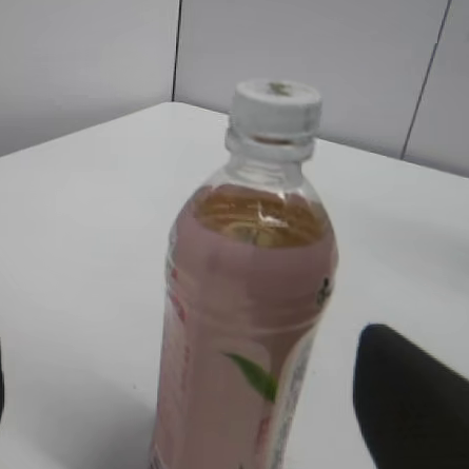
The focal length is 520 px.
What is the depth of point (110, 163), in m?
0.642
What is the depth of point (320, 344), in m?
0.378
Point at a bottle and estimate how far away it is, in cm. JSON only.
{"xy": [247, 325], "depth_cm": 17.7}
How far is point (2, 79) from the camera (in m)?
0.678
